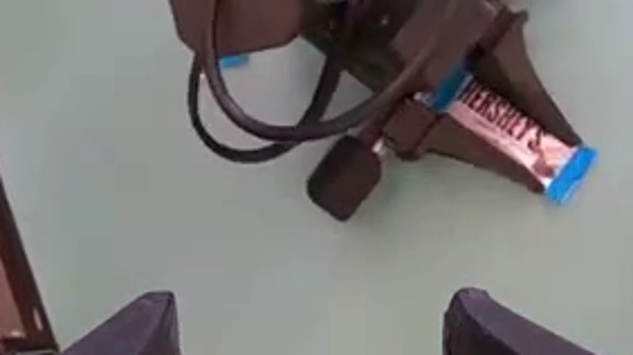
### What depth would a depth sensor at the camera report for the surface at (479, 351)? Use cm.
9.3

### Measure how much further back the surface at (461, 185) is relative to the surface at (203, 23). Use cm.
8.6

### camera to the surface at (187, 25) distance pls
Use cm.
34.1

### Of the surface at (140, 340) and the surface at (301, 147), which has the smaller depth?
surface at (140, 340)

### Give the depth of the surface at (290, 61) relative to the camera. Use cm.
45.9

